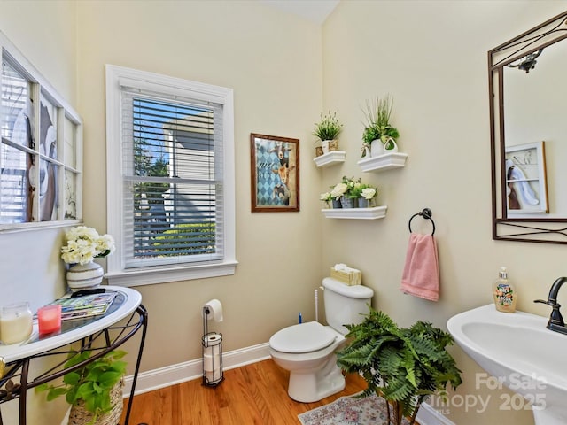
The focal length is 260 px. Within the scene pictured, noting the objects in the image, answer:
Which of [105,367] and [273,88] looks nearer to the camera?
[105,367]

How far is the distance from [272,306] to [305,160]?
4.49ft

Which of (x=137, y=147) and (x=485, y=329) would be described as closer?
(x=485, y=329)

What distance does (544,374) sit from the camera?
0.85 m

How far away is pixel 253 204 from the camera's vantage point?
2.24m

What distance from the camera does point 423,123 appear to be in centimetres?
155

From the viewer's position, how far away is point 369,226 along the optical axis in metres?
1.97

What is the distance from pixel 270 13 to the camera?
233 cm

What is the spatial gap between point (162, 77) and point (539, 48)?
2152 millimetres

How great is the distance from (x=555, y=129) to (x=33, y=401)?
96.9 inches

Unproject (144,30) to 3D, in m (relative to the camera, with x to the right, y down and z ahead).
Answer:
(-1.01, -1.33, 1.90)

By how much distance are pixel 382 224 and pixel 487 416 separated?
1.12 meters

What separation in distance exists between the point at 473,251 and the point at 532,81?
2.60 ft

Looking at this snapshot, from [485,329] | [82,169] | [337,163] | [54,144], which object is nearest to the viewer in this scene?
[485,329]

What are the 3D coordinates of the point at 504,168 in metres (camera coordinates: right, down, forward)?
(1.01, -0.20, 1.19)

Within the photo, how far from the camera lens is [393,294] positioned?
1.77 m

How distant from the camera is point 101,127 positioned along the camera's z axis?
1783 mm

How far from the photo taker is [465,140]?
1.34 meters

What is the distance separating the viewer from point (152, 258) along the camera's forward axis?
194 centimetres

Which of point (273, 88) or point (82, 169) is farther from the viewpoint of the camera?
point (273, 88)

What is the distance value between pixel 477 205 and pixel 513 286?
0.39m

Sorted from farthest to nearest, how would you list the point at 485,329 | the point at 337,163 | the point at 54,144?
the point at 337,163 → the point at 54,144 → the point at 485,329

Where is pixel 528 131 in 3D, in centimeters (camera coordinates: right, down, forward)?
(105, -35, 112)
